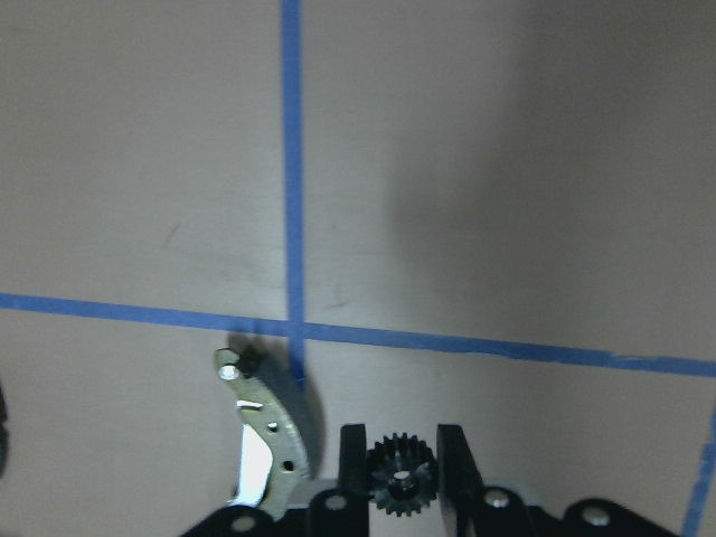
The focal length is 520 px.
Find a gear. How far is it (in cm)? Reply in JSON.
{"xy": [401, 463], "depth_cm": 15.6}
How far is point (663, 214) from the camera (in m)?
0.265
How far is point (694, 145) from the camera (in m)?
0.255
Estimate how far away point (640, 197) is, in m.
0.264
